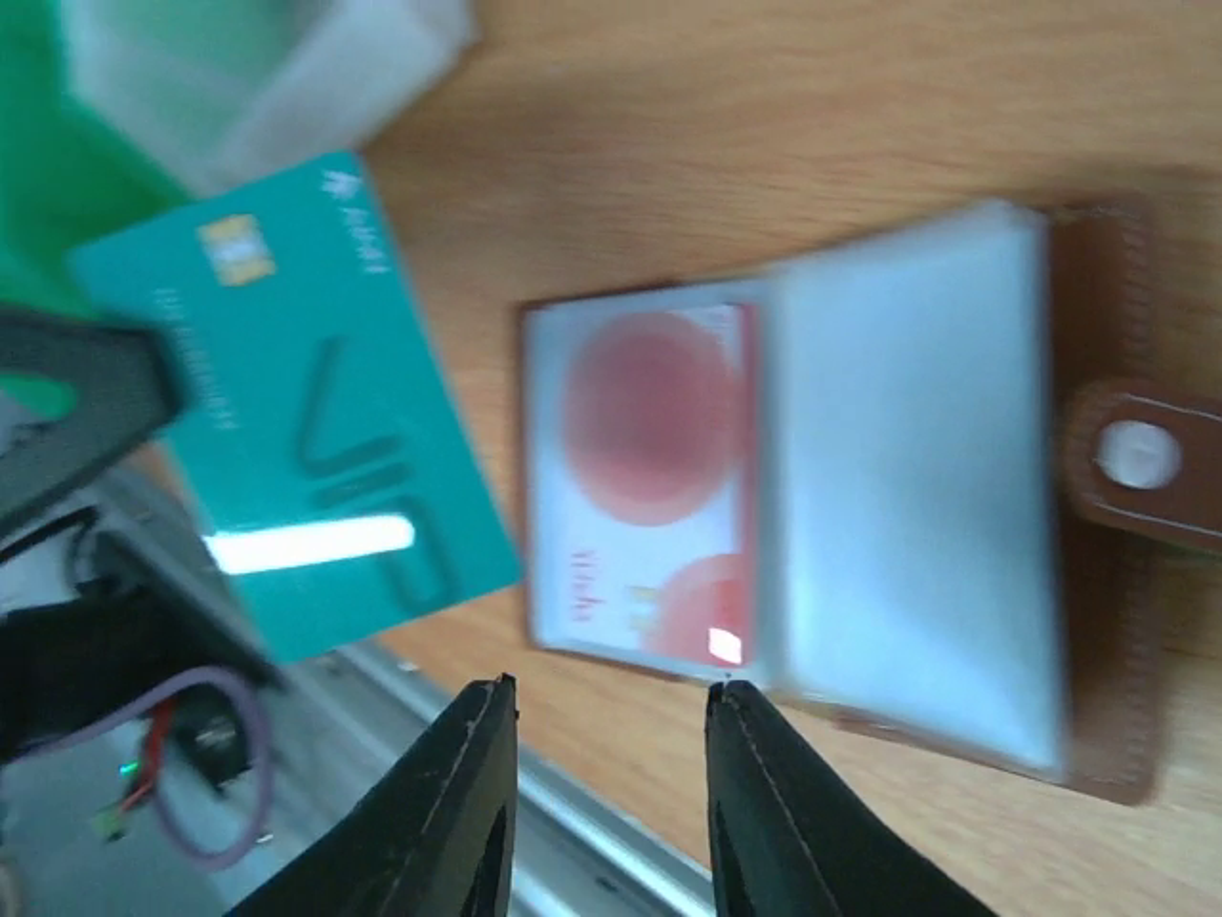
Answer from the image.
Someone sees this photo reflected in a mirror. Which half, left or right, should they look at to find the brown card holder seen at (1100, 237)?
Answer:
Left
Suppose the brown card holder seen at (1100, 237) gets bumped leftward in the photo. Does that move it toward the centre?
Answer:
Yes
